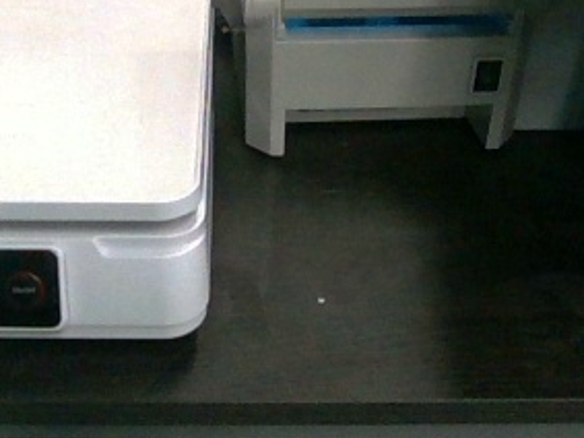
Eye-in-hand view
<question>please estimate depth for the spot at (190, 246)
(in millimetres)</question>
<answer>364 millimetres</answer>
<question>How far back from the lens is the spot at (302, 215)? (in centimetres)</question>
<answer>49.1 centimetres</answer>
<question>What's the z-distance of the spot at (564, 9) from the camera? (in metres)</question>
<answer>0.510 metres</answer>
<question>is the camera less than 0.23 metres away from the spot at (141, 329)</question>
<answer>no</answer>
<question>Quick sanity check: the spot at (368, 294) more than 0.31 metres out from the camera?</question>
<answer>yes</answer>
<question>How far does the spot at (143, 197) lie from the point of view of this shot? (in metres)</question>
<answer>0.347 metres</answer>
